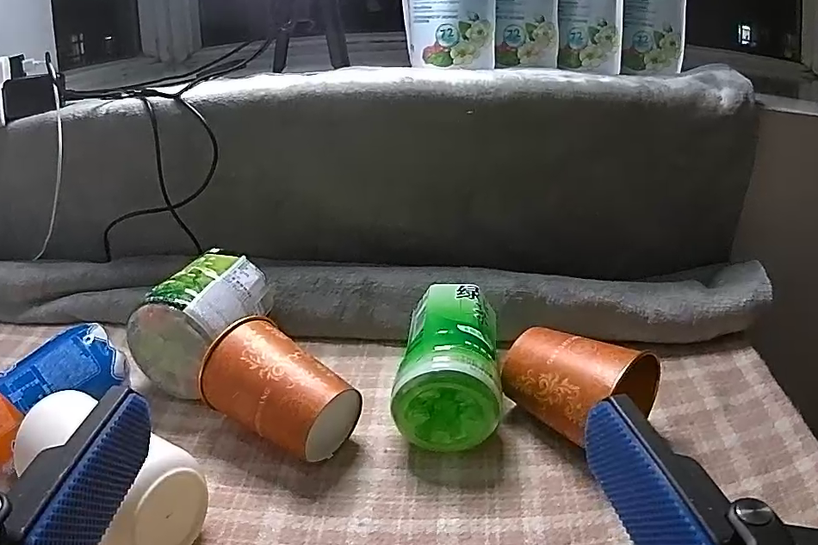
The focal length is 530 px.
Prompt: need width of the green bottle at pixel (x=444, y=399)
Tell me briefly.
Response: Probably around 56 mm.

Prompt: What's the depth of the white cup at pixel (x=157, y=523) in this frame? Tell me briefly.
Response: It's about 212 mm away.

Prompt: Could you tell me how long the orange cup at pixel (x=257, y=375) is in the real world? Tell me briefly.
Response: I'd say 98 mm.

Prompt: Estimate the camera's range to the orange cup at pixel (x=257, y=375). Tell me briefly.
Response: Maybe 297 mm.

